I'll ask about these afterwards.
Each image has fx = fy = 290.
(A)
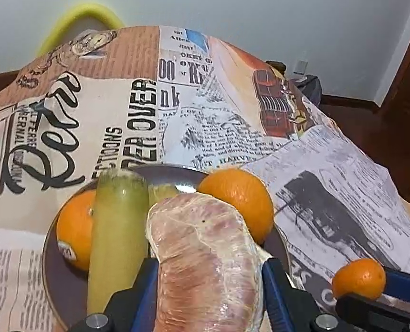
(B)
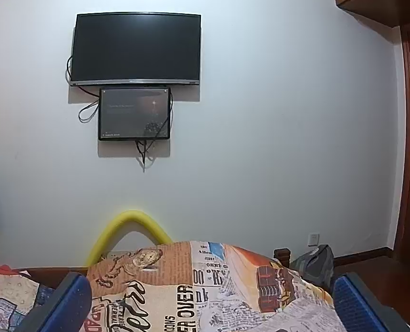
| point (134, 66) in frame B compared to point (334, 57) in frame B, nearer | point (134, 66) in frame B |
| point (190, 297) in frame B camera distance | 698 mm |
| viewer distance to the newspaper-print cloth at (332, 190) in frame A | 328 mm |
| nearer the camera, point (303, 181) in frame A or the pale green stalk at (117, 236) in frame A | the pale green stalk at (117, 236) in frame A |
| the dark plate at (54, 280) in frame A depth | 178 mm |
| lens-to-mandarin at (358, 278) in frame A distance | 138 mm |
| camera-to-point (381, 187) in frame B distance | 2097 mm |
